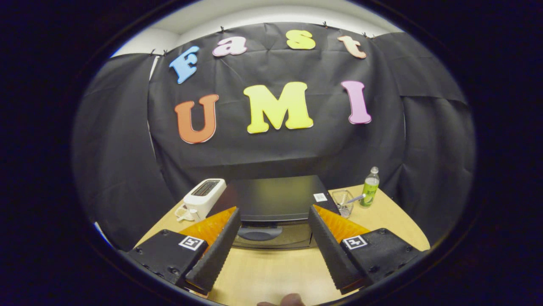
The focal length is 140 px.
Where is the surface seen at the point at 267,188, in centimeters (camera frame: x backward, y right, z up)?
(-39.6, -2.4, -11.5)

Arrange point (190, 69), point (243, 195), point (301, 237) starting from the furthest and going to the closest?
point (190, 69) > point (243, 195) > point (301, 237)

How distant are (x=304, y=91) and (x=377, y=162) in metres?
0.686

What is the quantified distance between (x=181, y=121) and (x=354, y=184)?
116.9 centimetres

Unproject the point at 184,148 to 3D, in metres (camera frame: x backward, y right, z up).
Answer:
(-0.686, -0.542, 0.048)

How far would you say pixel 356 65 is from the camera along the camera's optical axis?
0.565 meters

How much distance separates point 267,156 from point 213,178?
348mm

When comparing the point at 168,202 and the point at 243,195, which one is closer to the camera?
the point at 243,195

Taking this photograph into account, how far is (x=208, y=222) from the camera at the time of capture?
98 mm

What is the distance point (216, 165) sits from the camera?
2.316 ft

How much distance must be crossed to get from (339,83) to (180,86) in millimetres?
990

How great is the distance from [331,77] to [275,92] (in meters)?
0.350

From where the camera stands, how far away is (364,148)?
0.696 meters

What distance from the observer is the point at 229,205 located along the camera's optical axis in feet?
1.047

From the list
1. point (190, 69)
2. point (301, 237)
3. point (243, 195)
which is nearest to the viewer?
point (301, 237)

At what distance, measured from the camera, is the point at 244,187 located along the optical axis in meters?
0.411

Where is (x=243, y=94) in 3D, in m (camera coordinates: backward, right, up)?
(-0.654, -0.170, 0.372)

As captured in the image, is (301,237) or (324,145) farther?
(324,145)

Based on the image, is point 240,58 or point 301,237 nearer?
point 301,237

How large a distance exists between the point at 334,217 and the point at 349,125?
708 mm

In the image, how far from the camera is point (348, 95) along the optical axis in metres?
0.629

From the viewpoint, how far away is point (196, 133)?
680 mm

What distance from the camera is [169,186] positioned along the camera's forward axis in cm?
72.6
